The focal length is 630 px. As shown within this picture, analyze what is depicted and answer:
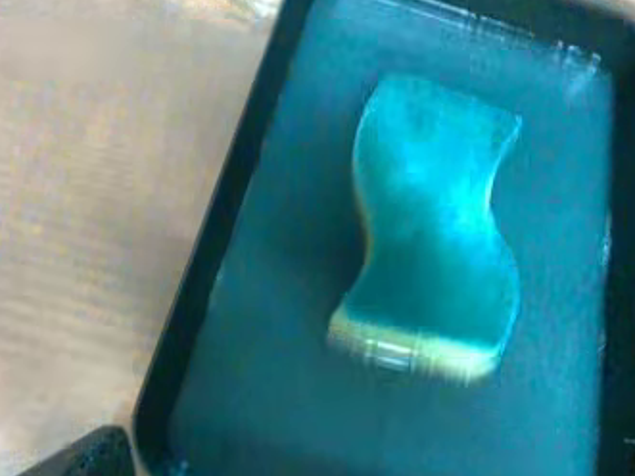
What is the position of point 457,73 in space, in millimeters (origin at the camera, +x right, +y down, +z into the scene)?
(73, -85, 317)

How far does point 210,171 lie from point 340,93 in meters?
0.075

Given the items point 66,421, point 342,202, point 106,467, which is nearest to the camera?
point 106,467

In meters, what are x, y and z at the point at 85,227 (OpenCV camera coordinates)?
(-0.094, -0.004, 0.266)

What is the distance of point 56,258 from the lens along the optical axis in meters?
0.260

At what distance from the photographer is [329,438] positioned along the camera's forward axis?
9.50 inches

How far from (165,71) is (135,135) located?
0.119ft

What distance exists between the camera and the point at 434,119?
0.268 meters

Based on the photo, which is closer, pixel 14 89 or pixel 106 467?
pixel 106 467

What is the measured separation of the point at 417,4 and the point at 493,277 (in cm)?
16.4

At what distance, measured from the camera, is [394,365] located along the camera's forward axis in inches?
10.06

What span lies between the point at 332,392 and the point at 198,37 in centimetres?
18.0

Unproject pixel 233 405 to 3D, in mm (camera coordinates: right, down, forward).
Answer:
(-31, 64, 242)

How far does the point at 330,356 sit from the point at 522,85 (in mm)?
178

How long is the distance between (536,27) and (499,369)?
0.613 ft

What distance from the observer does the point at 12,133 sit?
0.911ft

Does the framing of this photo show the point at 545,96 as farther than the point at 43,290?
Yes

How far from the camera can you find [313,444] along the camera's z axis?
0.788ft

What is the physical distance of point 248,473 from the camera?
233mm

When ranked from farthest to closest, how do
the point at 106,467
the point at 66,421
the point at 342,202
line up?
the point at 342,202
the point at 66,421
the point at 106,467

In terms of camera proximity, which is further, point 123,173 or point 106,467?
point 123,173

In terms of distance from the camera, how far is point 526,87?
1.049ft

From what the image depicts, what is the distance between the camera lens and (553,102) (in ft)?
1.043
